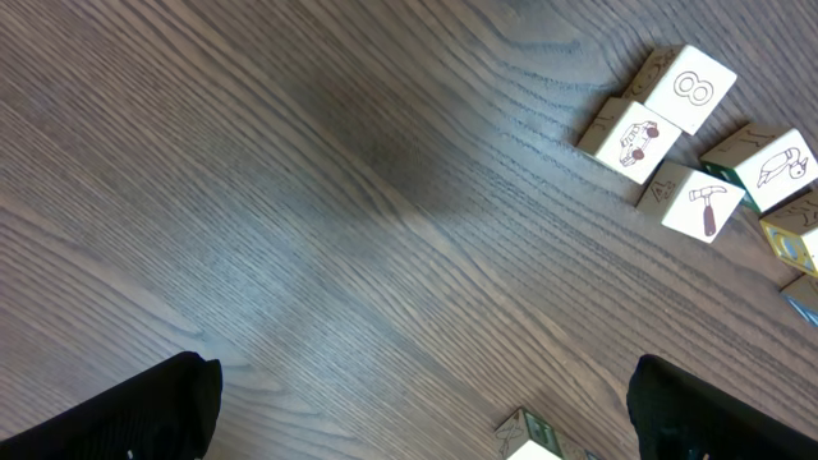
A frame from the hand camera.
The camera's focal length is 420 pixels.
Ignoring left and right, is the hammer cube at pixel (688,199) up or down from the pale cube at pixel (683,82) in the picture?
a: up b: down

b

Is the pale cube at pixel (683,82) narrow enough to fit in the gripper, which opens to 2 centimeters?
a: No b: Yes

a

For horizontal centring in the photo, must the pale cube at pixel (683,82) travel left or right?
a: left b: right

a

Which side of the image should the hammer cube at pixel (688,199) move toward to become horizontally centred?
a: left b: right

a

